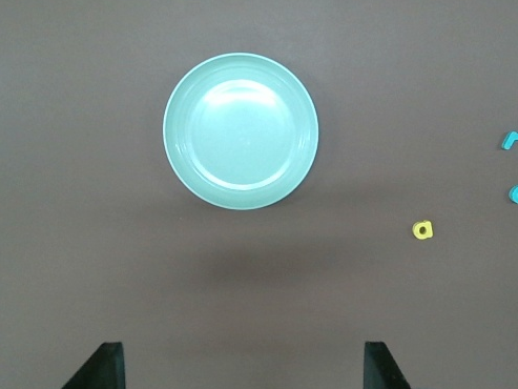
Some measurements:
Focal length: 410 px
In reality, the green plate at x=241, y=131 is 19.7 centimetres wide.
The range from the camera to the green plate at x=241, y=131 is 53.2 centimetres.
